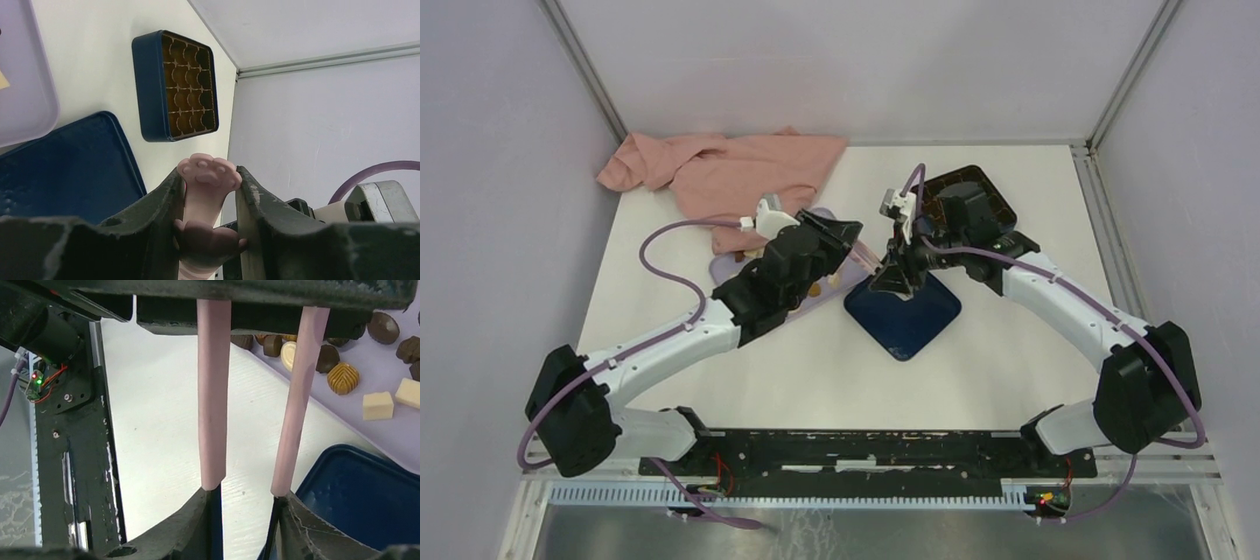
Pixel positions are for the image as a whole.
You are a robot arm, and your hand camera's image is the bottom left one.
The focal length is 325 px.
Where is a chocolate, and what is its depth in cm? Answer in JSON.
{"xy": [411, 350], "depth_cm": 30.7}
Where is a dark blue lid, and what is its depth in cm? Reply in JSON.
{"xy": [419, 511], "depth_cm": 28.7}
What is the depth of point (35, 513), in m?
0.42
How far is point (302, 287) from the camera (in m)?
0.07
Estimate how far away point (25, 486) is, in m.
0.44
